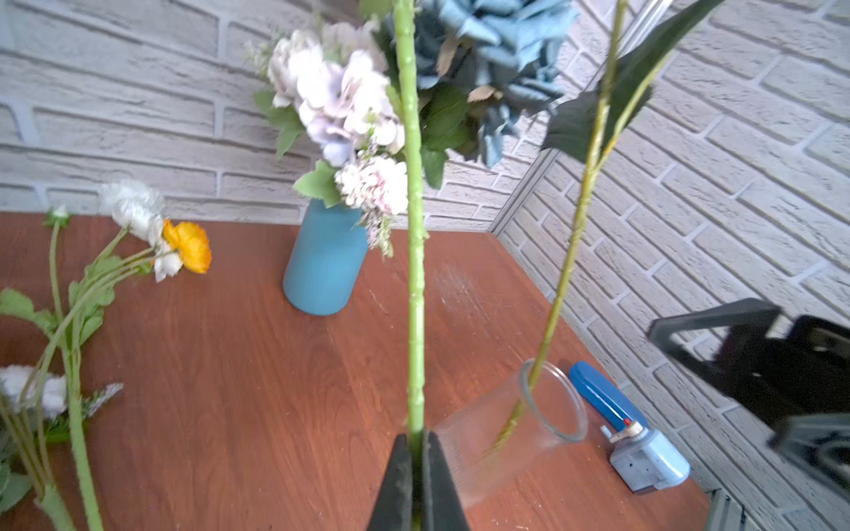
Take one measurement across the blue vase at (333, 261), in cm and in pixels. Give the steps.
Real size ≈ 8.8 cm
Edge pixels: (293, 248), (359, 270)
Size in pixels = √((359 - 293)² + (270 - 248)²) = 70 px
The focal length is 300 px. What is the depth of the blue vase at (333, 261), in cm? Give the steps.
Depth = focal length × real size / size in pixels = 300 × 8.8 / 70 = 37.7 cm
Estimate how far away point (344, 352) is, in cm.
41.6
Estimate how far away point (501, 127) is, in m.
0.26
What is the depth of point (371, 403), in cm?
38.5
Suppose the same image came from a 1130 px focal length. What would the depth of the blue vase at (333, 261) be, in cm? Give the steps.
Depth = focal length × real size / size in pixels = 1130 × 8.8 / 70 = 142.1 cm
